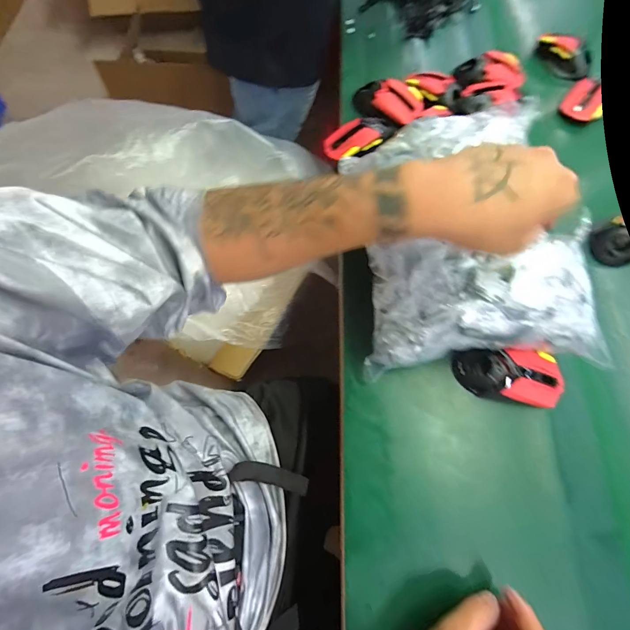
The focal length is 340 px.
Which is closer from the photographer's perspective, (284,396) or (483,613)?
(483,613)

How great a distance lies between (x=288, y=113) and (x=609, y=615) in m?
0.893

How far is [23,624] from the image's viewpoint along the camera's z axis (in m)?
0.160

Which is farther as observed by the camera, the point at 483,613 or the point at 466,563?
the point at 466,563

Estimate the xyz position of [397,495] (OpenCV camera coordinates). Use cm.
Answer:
(9.3, 20.5, 38.2)

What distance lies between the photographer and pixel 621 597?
0.344 m

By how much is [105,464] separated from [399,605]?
12.82 inches

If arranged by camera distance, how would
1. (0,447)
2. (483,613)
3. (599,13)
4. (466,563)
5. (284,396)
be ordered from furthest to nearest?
(599,13) → (284,396) → (466,563) → (483,613) → (0,447)

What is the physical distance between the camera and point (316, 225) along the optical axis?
0.894ft

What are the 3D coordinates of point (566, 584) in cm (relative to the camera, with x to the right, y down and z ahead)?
(26.5, 28.4, 35.6)

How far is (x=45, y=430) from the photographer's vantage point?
192 mm

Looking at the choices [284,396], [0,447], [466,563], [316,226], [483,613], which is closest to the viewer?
[0,447]

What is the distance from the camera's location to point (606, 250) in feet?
1.538

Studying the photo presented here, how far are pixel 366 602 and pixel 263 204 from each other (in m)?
0.410

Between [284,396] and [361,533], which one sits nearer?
[361,533]

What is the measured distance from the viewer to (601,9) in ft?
3.020

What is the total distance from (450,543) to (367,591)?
0.102 m

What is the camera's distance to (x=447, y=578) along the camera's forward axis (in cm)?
34.9

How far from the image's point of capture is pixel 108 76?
1.096 metres

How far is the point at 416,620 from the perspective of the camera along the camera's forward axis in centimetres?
33.8

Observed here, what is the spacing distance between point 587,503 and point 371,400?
0.828 feet

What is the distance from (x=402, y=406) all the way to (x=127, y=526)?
30.4 cm

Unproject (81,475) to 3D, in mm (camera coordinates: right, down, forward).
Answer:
(-143, 98, 207)
